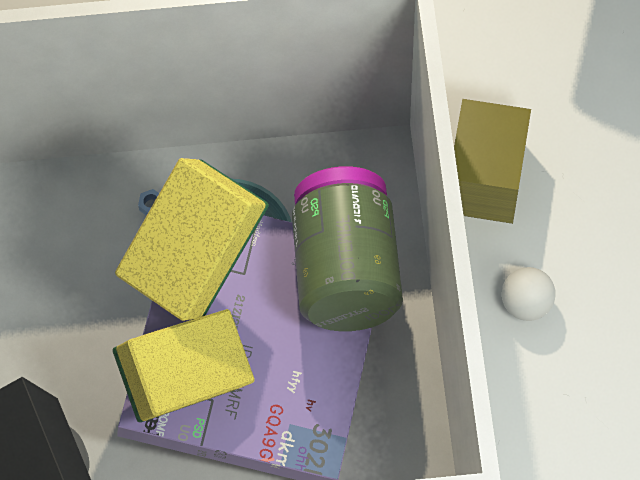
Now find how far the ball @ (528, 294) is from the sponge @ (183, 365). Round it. Roughly 1 foot in a straight line.
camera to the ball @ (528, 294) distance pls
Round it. 5 feet, roughly.
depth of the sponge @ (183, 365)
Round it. I'd say 5 feet.
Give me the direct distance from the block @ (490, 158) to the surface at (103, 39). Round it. Somewhere around 1 foot.
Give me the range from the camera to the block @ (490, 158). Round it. Around 5 feet.
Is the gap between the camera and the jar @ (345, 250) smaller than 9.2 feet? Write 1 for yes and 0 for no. 1
